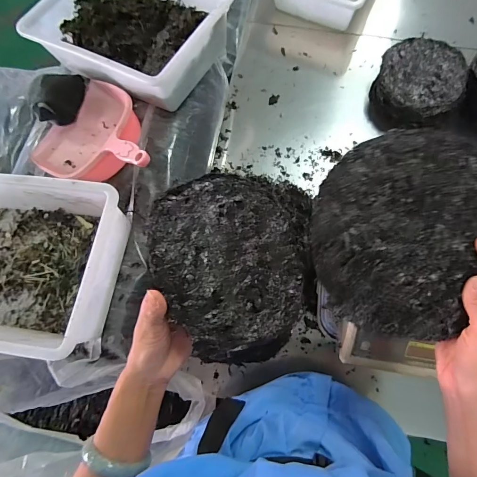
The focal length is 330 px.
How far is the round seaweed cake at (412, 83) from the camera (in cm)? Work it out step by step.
Edge pixels: (370, 86), (466, 86)
Real size ≈ 24.3 cm
Apparent size = 466 - 370 = 96 px
Depth = focal length · real size / apparent size = 330 · 24.3 / 96 = 83.5 cm
